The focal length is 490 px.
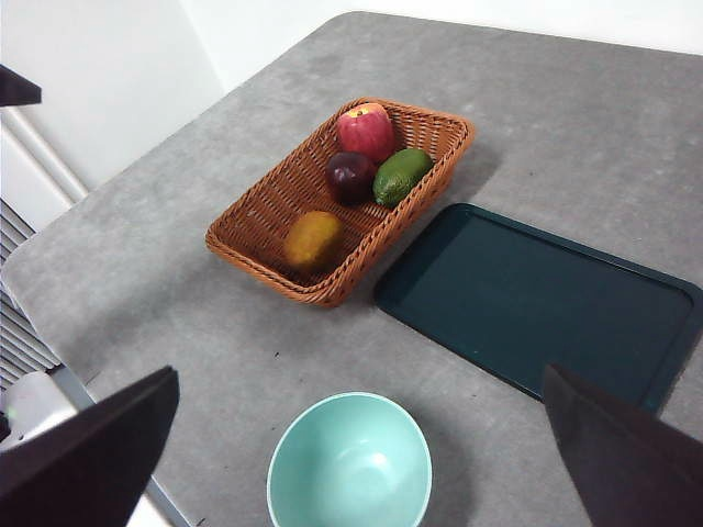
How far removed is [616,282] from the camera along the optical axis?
0.451m

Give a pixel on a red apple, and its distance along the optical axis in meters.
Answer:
[366, 131], 0.582 meters

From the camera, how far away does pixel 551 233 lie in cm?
50.9

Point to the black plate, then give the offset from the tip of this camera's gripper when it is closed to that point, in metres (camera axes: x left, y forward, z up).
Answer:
(539, 302), offset (-0.165, 0.335, -0.008)

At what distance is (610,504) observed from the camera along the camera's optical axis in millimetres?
95

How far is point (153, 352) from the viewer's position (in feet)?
1.760

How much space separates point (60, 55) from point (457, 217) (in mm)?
1196

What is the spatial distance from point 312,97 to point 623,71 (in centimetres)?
44.7

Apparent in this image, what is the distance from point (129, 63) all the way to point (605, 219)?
1.323m

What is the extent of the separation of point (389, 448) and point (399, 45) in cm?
68.2

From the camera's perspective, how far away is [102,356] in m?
0.550

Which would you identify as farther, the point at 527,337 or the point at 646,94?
the point at 646,94

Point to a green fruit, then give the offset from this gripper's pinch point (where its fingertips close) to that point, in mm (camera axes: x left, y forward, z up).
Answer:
(400, 174), offset (-42, 413, 125)

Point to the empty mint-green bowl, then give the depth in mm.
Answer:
(349, 461), 406 mm

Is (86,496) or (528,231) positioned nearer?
(86,496)

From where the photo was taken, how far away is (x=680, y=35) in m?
0.637

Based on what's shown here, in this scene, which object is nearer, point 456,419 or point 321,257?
point 456,419

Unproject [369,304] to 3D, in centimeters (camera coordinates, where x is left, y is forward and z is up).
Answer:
(-1.0, 50.8, -4.4)

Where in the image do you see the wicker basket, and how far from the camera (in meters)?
(264,220), 0.588 meters

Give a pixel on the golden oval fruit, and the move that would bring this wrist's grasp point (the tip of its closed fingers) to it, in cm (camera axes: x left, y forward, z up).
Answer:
(313, 240), offset (4.9, 38.7, 5.1)

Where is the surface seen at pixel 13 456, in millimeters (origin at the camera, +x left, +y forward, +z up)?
(57, 81, -32)

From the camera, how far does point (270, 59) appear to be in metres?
1.269

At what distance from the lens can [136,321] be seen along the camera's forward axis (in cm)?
57.4
